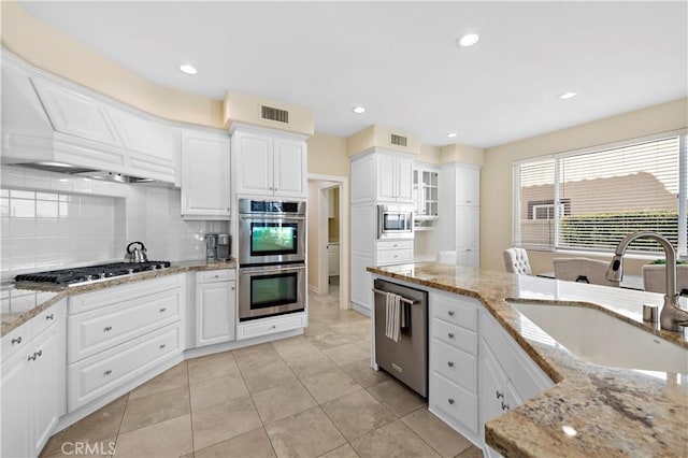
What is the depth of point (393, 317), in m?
2.25
